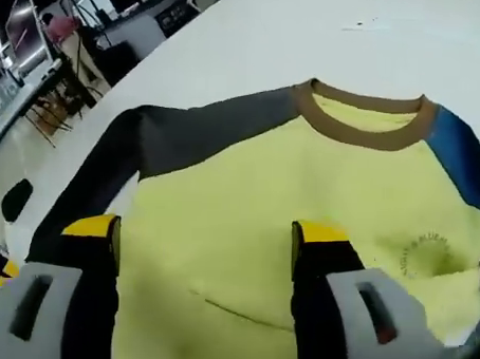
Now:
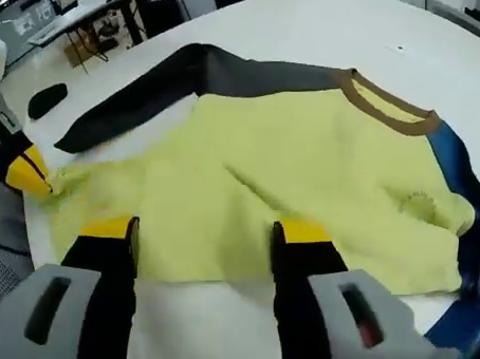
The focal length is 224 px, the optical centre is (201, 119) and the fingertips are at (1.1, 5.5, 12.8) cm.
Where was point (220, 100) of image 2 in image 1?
[161, 181]
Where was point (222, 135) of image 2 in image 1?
[169, 228]
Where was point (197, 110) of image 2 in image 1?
[138, 201]
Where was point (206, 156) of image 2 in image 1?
[160, 258]
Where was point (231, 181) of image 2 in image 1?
[189, 294]
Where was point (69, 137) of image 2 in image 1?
[35, 250]
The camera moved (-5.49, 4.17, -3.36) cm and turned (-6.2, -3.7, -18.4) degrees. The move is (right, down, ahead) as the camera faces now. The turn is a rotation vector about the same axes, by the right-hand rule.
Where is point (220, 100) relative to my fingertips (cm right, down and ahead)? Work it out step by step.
Same point in image 1: (161, 181)
Lens distortion: small
Corrected for the turn = (161, 181) rotated by (6.2, 3.7, 18.4) degrees = (163, 143)
Disparity in x = 163 - 220 = -57 px
Pixels from centre = 163 - 201 = -38 px
Depth = (focal length * move right - pixels from centre * move ahead) / disparity = (224 * (-5.49) - (-38) * (-3.36)) / (-57) = (-1229.76 - 127.68) / (-57) = -1357.44 / (-57) = 23.8 cm
Right of the camera = (x - centre x) * depth / focal length = (220 - 201) * 23.8 / 224 = 2.0 cm
Down from the camera = (y - centre y) * depth / focal length = (100 - 119) * 23.8 / 224 = -2.0 cm
Offset = (right, down, depth) - fingertips = (2.0, -2.0, 23.8) - (1.1, 5.5, 12.8) = (0.9, -7.5, 11.0) cm
Between the fingers? no
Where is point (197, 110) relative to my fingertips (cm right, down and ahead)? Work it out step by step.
Same point in image 1: (138, 201)
Lens distortion: too large to triangulate
Depth by eye: about 22.5 cm
Right of the camera = (x - centre x) * depth / focal length = (197 - 201) * 22.5 / 224 = -0.4 cm
Down from the camera = (y - centre y) * depth / focal length = (110 - 119) * 22.5 / 224 = -0.9 cm
Offset = (right, down, depth) - fingertips = (-0.4, -0.9, 22.5) - (1.1, 5.5, 12.8) = (-1.5, -6.4, 9.7) cm
Between the fingers? no
